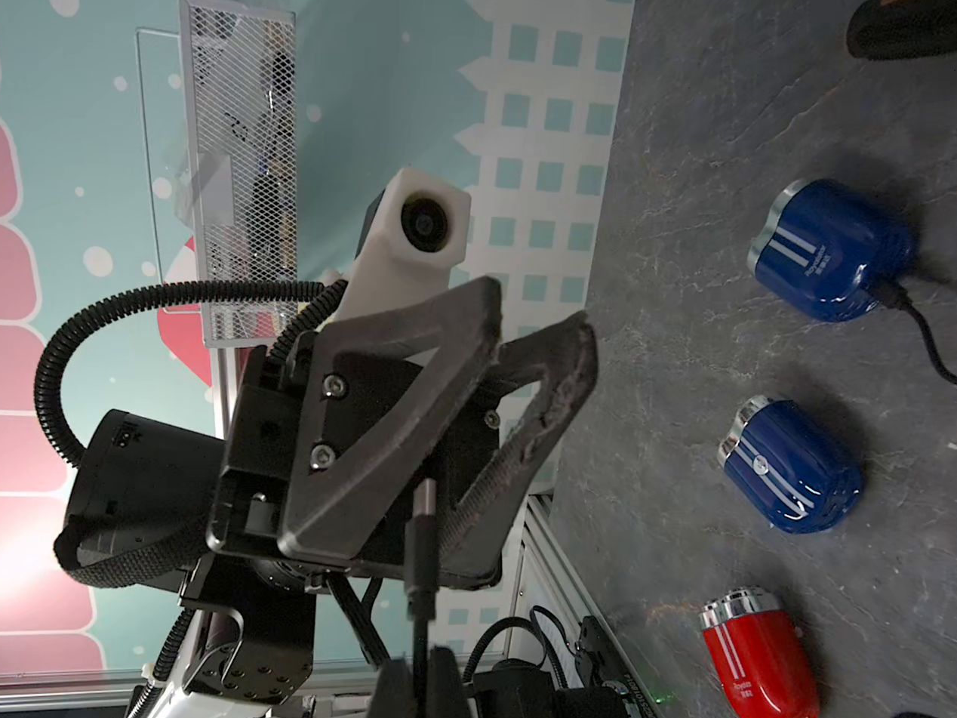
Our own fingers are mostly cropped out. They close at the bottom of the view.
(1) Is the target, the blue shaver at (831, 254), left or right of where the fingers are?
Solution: Right
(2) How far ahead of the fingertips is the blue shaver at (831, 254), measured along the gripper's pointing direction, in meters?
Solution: 0.196 meters
